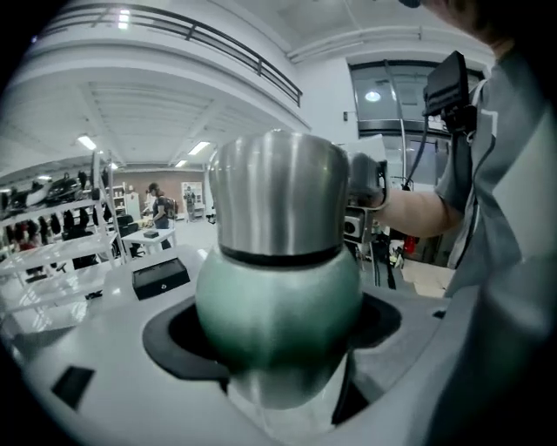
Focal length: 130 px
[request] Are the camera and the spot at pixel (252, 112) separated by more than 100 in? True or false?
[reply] false
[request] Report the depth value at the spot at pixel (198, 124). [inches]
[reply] 78.2 in from the camera.
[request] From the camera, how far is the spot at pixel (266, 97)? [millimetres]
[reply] 1611 mm or so.
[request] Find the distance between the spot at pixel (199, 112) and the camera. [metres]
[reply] I'd say 1.811 m.
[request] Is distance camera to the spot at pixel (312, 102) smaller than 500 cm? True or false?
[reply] true
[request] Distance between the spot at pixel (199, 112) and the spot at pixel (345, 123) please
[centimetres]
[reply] Somewhere around 288.9 cm.
